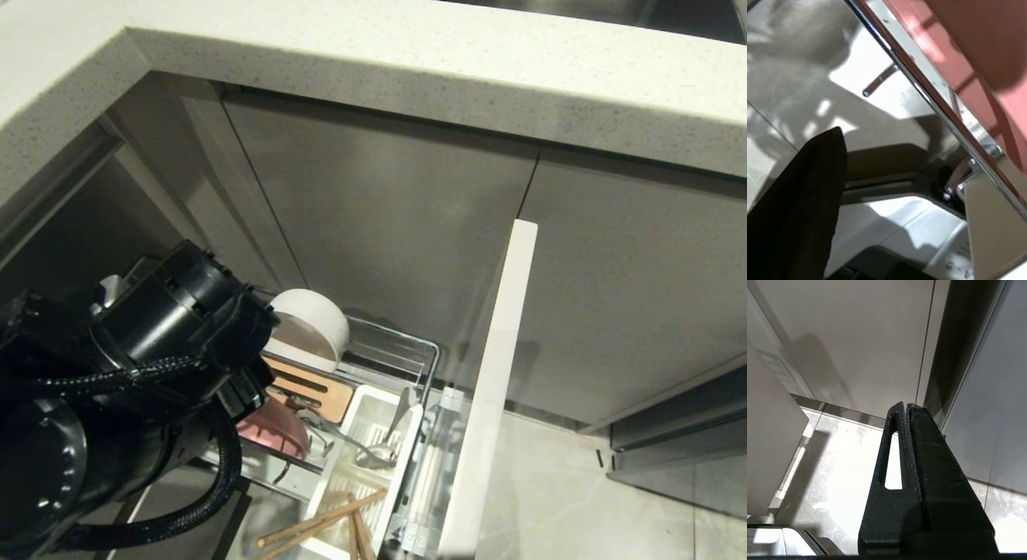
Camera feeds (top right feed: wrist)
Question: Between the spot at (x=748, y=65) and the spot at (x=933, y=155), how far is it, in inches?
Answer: Around 13.5 in

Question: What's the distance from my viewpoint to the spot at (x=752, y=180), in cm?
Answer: Around 88.3 cm

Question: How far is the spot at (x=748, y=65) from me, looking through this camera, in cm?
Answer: Around 82.7 cm

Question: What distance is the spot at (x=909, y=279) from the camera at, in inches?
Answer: Around 24.8 in

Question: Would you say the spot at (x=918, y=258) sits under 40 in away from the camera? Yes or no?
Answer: Yes

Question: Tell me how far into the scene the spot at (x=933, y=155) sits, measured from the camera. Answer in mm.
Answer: Around 815 mm

